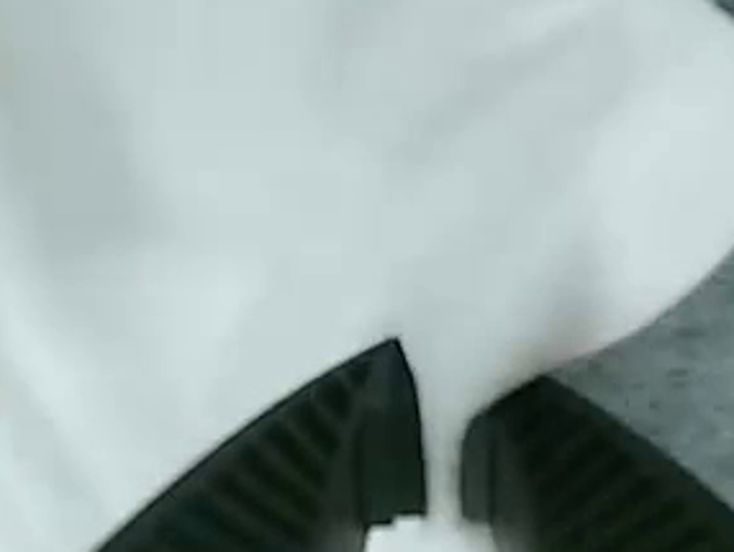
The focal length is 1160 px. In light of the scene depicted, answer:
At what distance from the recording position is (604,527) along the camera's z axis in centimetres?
10.1

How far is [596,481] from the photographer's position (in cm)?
10.7

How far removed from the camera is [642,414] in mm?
148

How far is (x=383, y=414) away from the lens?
121 millimetres

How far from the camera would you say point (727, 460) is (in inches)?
6.04
